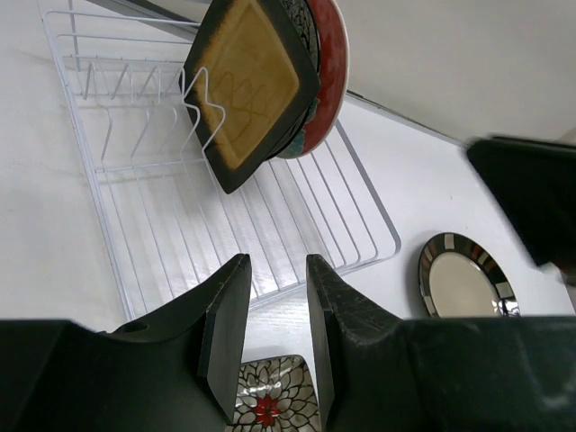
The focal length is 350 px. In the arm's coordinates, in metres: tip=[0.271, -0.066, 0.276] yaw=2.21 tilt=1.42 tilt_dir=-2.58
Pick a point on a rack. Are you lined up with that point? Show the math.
Rack: at (171, 224)
Where the gripper would land if lowered straight down: (176, 352)
Gap right in the picture ≈ -0.027 m
Gap up in the picture ≈ 0.141 m
Picture right, in the arm's axes = (cos(yaw), sin(yaw)) = (cos(2.21), sin(2.21)) = (-0.597, 0.803)
Picture up, in the arm's axes = (-sin(yaw), cos(yaw)) = (-0.803, -0.597)
Move = gap right × picture right + gap up × picture up = -0.027 × (-0.597, 0.803) + 0.141 × (-0.803, -0.597) = (-0.097, -0.106) m
Target = tip + move = (0.271, -0.066) + (-0.097, -0.106) = (0.174, -0.172) m
Distance to move = √((-0.097)² + (-0.106)²) = 0.144 m
Lined up (within 0.02 m)? 0.144 ≥ 0.02, so no
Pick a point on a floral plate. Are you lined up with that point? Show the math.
Floral plate: at (276, 400)
Where the gripper would land if lowered straight down: (176, 352)
Gap right in the picture ≈ 0.110 m
Gap up in the picture ≈ -0.045 m
Picture right, in the arm's axes = (cos(yaw), sin(yaw)) = (cos(2.21), sin(2.21)) = (-0.597, 0.803)
Picture up, in the arm's axes = (-sin(yaw), cos(yaw)) = (-0.803, -0.597)
Move = gap right × picture right + gap up × picture up = 0.110 × (-0.597, 0.803) + (-0.045) × (-0.803, -0.597) = (-0.030, 0.115) m
Target = tip + move = (0.271, -0.066) + (-0.030, 0.115) = (0.241, 0.049) m
Distance to move = √((-0.030)² + 0.115²) = 0.119 m
Lined up (within 0.02 m)? 0.119 ≥ 0.02, so no
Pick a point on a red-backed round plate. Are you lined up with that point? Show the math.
Red-backed round plate: at (328, 101)
Where the gripper would land if lowered straight down: (176, 352)
Gap right in the picture ≈ 0.094 m
Gap up in the picture ≈ 0.230 m
Picture right, in the arm's axes = (cos(yaw), sin(yaw)) = (cos(2.21), sin(2.21)) = (-0.597, 0.803)
Picture up, in the arm's axes = (-sin(yaw), cos(yaw)) = (-0.803, -0.597)
Move = gap right × picture right + gap up × picture up = 0.094 × (-0.597, 0.803) + 0.230 × (-0.803, -0.597) = (-0.241, -0.062) m
Target = tip + move = (0.271, -0.066) + (-0.241, -0.062) = (0.030, -0.128) m
Distance to move = √((-0.241)² + (-0.062)²) = 0.249 m
Lined up (within 0.02 m)? 0.249 ≥ 0.02, so no
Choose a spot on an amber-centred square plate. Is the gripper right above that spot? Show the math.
Amber-centred square plate: at (265, 83)
Where the gripper would land if lowered straight down: (176, 352)
Gap right in the picture ≈ 0.030 m
Gap up in the picture ≈ 0.246 m
Picture right, in the arm's axes = (cos(yaw), sin(yaw)) = (cos(2.21), sin(2.21)) = (-0.597, 0.803)
Picture up, in the arm's axes = (-sin(yaw), cos(yaw)) = (-0.803, -0.597)
Move = gap right × picture right + gap up × picture up = 0.030 × (-0.597, 0.803) + 0.246 × (-0.803, -0.597) = (-0.215, -0.123) m
Target = tip + move = (0.271, -0.066) + (-0.215, -0.123) = (0.056, -0.189) m
Distance to move = √((-0.215)² + (-0.123)²) = 0.248 m
Lined up (within 0.02 m)? 0.248 ≥ 0.02, so no
